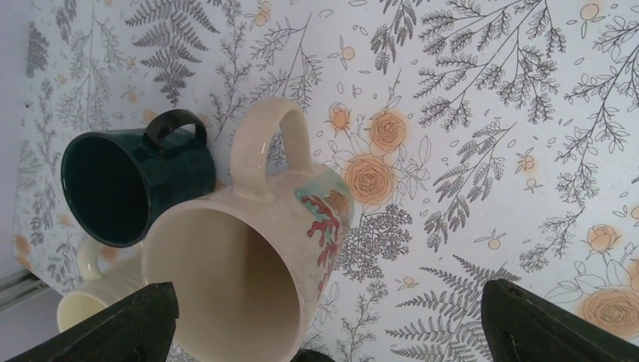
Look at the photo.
[request] Sliding a ruler held flat across the picture from its bottom edge upward, which of the dark mug at x=118, y=169 or the cream mug at x=243, y=245 does the ruler reach first?
[reply] the cream mug
[request] If I tell a helper to swap the handle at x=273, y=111 with the dark mug at x=118, y=169, in which direction would they carry the dark mug at x=118, y=169 across the image, right or left?
[reply] right
[request] Does the cream mug at x=243, y=245 fall short of being as close to the camera as the handle?
[reply] yes
[request] To make the handle bump the dark mug at x=118, y=169 by a sideways shove, should the shove go rightward or leftward, as the camera sees it?
[reply] leftward
[request] Suppose the lens is sharp at the distance of the dark mug at x=118, y=169. Is the handle blurry from being in front of the focus or behind the focus?
[reply] in front of the focus
